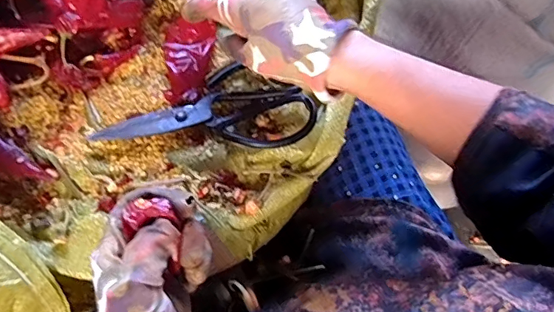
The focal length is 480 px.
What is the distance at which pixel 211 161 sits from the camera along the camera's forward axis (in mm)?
424

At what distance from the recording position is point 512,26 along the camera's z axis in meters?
0.536

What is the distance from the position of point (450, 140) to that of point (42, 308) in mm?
351

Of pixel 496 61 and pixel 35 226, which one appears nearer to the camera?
pixel 35 226

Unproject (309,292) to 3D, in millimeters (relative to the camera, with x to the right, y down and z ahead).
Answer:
(29, 119, 421)

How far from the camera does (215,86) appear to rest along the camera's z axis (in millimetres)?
454

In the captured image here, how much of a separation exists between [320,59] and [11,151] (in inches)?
10.47

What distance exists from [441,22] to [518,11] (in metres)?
0.079

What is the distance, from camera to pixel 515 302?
0.941 feet

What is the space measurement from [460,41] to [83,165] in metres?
0.427

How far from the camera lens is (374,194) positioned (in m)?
0.497

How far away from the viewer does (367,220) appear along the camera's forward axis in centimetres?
48.4

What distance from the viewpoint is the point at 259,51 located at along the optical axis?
0.383 metres

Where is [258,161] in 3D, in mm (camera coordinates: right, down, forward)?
(-16, 5, 432)

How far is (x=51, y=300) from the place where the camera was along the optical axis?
39.0cm

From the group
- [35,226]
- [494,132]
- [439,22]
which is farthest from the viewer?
[439,22]

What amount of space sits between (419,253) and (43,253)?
0.336 meters

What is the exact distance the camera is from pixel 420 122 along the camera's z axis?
0.371 metres

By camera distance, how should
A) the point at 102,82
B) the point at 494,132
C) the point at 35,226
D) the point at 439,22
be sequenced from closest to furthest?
1. the point at 494,132
2. the point at 35,226
3. the point at 102,82
4. the point at 439,22

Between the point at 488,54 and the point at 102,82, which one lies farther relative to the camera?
the point at 488,54

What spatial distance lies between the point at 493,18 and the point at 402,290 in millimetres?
321

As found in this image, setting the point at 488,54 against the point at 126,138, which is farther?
the point at 488,54

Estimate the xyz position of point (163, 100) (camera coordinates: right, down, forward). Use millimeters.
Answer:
(-103, -50, 438)
